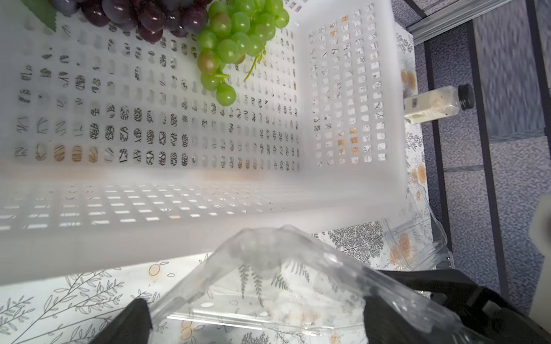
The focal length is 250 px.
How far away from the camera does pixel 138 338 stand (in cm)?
8.3

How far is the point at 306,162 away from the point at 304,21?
6.42 inches

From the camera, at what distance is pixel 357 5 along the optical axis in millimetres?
279

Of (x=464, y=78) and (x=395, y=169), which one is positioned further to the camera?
(x=464, y=78)

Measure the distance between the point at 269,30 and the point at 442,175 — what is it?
22.12 inches

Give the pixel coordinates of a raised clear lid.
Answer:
[279,283]

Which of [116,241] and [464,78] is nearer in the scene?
[116,241]

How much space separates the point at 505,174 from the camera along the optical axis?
0.549 meters

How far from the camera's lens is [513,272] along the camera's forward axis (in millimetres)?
539

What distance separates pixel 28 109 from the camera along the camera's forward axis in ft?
0.475

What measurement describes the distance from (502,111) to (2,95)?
2.476ft

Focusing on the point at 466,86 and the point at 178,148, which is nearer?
the point at 178,148

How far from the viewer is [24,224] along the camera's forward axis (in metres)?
0.080

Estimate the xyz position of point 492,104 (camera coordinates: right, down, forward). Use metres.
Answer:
(0.450, -0.135, 0.566)

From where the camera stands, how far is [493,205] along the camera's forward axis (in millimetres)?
562

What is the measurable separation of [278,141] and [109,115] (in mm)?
171

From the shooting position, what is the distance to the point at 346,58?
287 mm

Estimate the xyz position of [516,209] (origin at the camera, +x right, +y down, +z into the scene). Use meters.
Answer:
(0.466, 0.067, 0.537)
